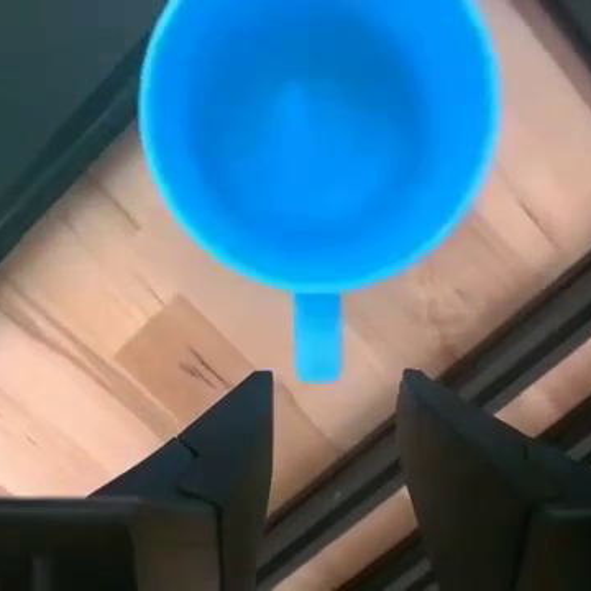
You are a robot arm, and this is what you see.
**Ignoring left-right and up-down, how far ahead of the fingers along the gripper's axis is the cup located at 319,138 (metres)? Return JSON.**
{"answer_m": 0.112}

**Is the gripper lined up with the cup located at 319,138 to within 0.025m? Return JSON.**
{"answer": false}

